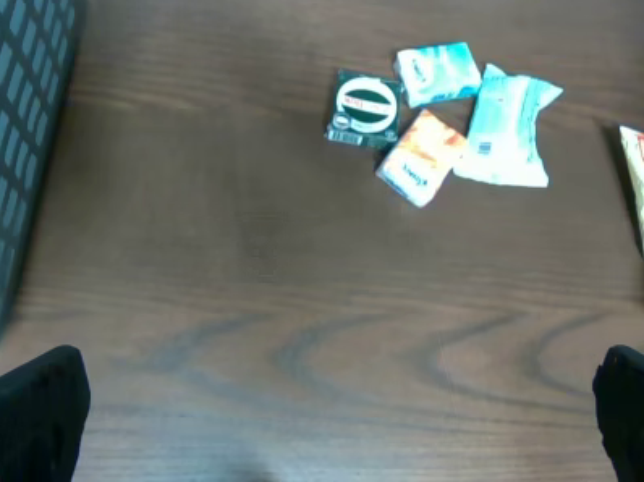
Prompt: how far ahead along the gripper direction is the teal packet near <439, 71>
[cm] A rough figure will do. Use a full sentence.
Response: In the pointing direction, the distance still to close between the jaws and the teal packet near <439, 71> is 42 centimeters.

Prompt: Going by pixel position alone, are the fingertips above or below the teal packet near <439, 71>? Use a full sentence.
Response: In the picture, the fingertips are below the teal packet near <439, 71>.

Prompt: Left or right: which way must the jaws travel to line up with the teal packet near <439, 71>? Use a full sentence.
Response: The lateral correction needed for the teal packet near <439, 71> is to the right.

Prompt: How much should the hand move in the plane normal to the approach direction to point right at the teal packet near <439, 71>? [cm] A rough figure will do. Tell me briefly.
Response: Shift 10 centimeters to the right and 4 centimeters down.

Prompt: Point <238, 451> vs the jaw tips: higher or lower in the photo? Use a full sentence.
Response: Point <238, 451> is lower in the photo.

